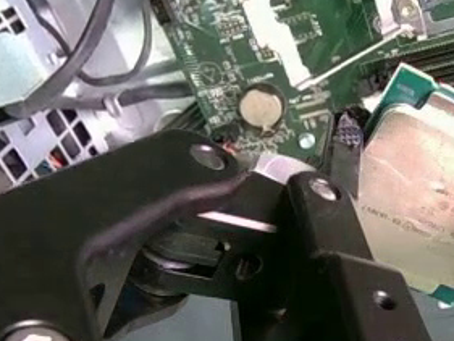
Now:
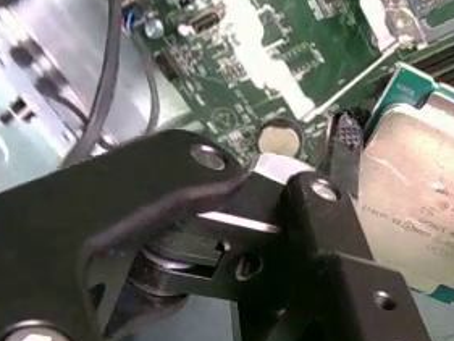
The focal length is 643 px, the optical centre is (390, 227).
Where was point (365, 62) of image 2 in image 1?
[364, 43]
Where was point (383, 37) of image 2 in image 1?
[387, 22]
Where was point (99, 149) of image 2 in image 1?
[77, 81]
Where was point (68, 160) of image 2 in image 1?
[48, 87]
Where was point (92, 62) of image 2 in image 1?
out of view
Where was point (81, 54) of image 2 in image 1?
out of view
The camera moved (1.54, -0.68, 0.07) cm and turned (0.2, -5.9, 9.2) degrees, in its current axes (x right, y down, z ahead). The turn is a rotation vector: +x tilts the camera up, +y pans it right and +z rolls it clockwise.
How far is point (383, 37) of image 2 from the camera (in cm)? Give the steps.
Match in image 1: (387, 22)
Lens distortion: small
Corrected for the turn = (387, 22) rotated by (-0.2, 5.9, -9.2) degrees = (420, 22)
Shift in x = 420 - 383 = 37 px
Pixels from centre = 420 - 390 = 30 px
Depth = (focal length * move right - pixels from centre * move ahead) / shift = (643 * 1.54 - 30 * 0.07) / 37 = (990.22 - 2.1) / 37 = 988.12 / 37 = 26.7 cm
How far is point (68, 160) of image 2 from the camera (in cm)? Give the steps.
Match in image 1: (48, 87)
Lens distortion: small
Corrected for the turn = (48, 87) rotated by (-0.2, 5.9, -9.2) degrees = (112, 145)
Shift in x = 112 - 68 = 44 px
Pixels from centre = 112 - 390 = -278 px
Depth = (focal length * move right - pixels from centre * move ahead) / shift = (643 * 1.54 - (-278) * 0.07) / 44 = (990.22 - (-19.46)) / 44 = 1009.68 / 44 = 22.9 cm
